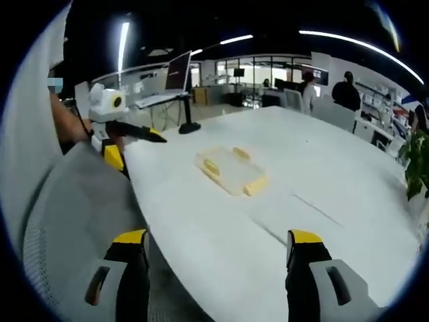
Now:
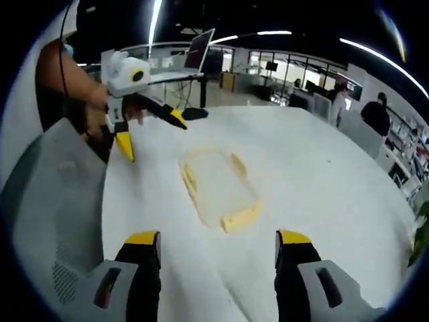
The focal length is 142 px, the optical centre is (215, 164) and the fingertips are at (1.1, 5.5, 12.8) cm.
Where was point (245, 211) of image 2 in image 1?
[258, 180]
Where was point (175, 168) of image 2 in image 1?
[192, 166]
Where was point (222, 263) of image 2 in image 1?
[251, 212]
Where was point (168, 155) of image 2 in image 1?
[184, 159]
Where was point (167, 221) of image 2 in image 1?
[202, 198]
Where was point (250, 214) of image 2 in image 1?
[263, 182]
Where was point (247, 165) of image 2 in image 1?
[249, 153]
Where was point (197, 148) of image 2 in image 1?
[205, 151]
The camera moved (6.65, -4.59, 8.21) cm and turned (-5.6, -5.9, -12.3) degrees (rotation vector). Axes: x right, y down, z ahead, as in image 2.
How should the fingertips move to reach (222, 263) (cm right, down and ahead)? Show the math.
Match in image 1: (251, 212)
Lens distortion: too large to triangulate
Depth ≈ 14.9 cm
Right of the camera ≈ 0.8 cm
Down from the camera ≈ 12.5 cm
Offset = (right, down, depth) - fingertips = (0.8, 12.5, 14.9) - (1.1, 5.5, 12.8) = (-0.3, 7.0, 2.1) cm
If I closed now, would that point be between the fingertips? no
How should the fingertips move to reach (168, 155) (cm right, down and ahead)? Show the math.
Match in image 1: (184, 159)
Lens distortion: small
Corrected for the turn = (184, 159) rotated by (5.6, 5.9, 12.3) degrees = (202, 140)
Shift in x = 202 - 168 = 34 px
Pixels from centre = 202 - 215 = -13 px
Depth = (focal length × move right - pixels from centre × move ahead) / shift = (142 × 6.65 - (-13) × 8.21) / 34 = (944.3 - (-106.73)) / 34 = 1051.03 / 34 = 30.9 cm
Right of the camera ≈ -10.7 cm
Down from the camera ≈ -2.1 cm
Offset = (right, down, depth) - fingertips = (-10.7, -2.1, 30.9) - (1.1, 5.5, 12.8) = (-11.8, -7.6, 18.1) cm
If I closed now, would that point be between the fingertips? no
